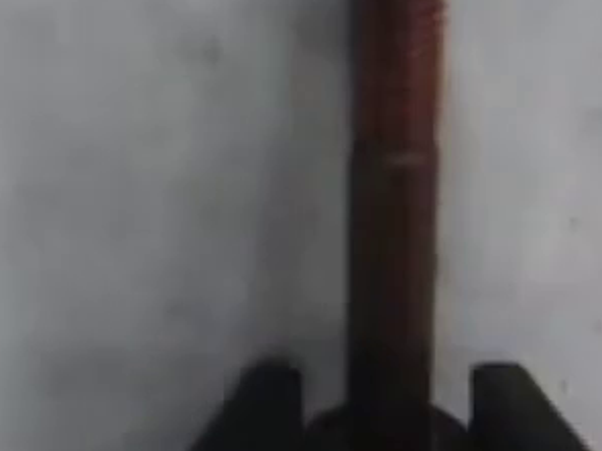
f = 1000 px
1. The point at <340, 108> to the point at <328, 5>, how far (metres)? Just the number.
0.012
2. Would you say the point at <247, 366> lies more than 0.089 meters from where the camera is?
yes
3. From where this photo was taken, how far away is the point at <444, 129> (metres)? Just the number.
0.113
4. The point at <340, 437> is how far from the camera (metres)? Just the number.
0.111
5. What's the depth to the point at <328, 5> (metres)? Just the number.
0.102
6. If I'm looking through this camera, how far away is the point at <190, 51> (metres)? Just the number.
0.103
